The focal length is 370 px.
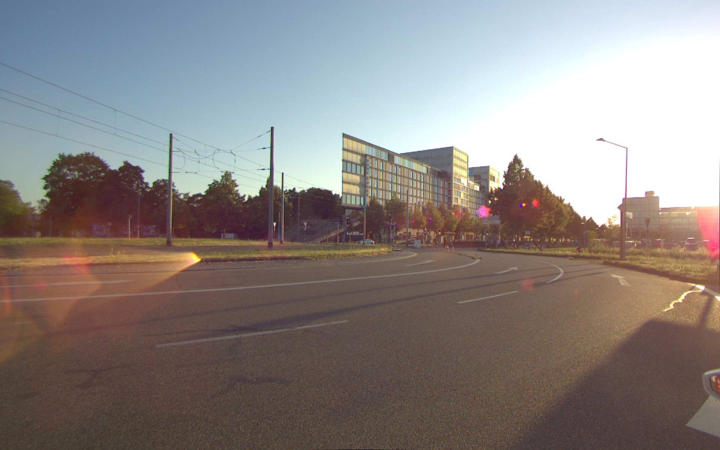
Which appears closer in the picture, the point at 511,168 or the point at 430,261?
the point at 430,261

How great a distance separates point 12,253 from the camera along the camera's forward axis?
15779 millimetres

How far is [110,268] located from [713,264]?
26.8 metres

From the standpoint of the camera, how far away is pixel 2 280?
8891mm

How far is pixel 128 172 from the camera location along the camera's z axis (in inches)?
2973

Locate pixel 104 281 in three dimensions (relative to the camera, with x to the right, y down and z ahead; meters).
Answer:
(-6.47, 1.28, 9.24)

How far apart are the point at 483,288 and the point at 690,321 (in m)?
4.17

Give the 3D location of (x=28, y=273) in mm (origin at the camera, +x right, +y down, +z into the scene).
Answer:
(-9211, 1226, 10184)

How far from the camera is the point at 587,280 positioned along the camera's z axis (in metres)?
12.4

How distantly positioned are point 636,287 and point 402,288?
7531mm

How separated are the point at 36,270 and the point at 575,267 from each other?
2069 cm

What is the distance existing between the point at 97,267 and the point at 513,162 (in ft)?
203

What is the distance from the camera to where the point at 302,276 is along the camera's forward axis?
11.3 metres

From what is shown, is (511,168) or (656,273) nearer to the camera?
(656,273)

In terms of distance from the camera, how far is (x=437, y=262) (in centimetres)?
1769

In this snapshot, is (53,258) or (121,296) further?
(53,258)

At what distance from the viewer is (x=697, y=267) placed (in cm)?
1728

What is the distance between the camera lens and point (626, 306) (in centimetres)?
780

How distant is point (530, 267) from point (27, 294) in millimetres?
17238

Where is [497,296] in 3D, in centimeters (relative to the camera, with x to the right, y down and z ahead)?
(313, 154, 859)

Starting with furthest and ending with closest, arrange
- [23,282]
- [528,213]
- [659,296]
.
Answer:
[528,213] > [659,296] > [23,282]

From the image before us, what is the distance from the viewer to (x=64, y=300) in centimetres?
701

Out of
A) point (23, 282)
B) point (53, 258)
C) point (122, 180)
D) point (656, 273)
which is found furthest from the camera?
point (122, 180)
